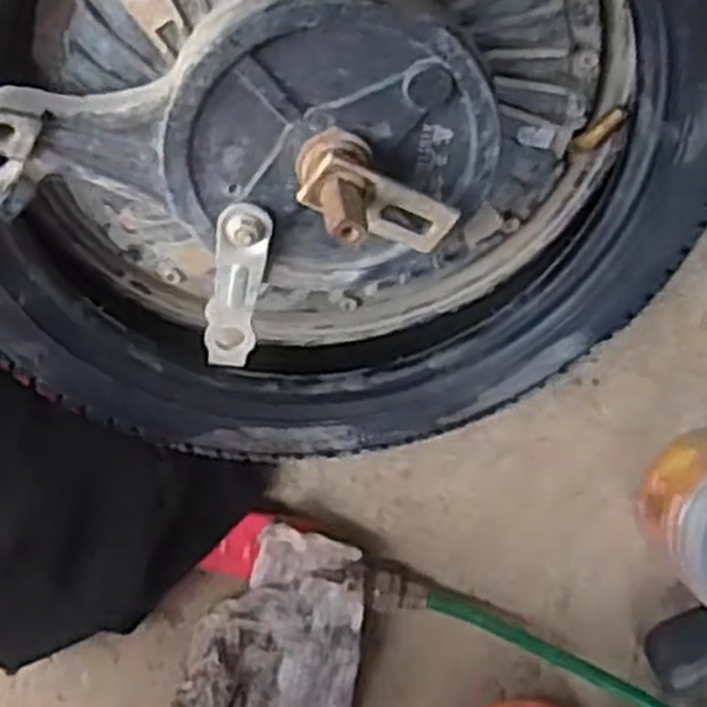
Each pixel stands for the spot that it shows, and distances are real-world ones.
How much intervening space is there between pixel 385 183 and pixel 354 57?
45mm

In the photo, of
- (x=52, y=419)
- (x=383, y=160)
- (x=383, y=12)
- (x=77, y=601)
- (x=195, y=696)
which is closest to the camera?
(x=383, y=12)

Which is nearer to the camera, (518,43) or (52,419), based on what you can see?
(518,43)

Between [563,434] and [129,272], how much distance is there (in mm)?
252

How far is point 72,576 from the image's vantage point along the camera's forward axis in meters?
0.474

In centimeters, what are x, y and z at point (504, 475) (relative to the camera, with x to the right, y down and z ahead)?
(8.1, 6.3, 54.4)

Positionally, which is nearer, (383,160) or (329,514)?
(383,160)

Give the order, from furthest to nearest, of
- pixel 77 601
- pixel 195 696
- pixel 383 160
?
pixel 195 696, pixel 77 601, pixel 383 160

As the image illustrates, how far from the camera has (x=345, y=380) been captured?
1.502 feet

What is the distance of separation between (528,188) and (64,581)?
282mm

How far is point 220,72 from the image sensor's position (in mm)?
320

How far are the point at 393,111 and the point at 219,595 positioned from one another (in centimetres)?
30.1

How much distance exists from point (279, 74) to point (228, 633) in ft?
1.030

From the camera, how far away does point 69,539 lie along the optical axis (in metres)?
0.466

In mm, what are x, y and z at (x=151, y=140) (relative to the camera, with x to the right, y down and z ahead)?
(-72, -76, 337)

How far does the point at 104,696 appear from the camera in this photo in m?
0.544

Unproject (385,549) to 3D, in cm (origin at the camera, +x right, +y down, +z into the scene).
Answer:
(1.6, 10.3, 54.4)

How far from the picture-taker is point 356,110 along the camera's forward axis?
34.1 cm

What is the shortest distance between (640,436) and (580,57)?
0.240 metres

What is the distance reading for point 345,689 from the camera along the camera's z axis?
534mm

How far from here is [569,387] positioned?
0.543m

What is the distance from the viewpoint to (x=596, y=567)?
558 millimetres

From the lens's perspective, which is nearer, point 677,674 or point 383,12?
point 383,12
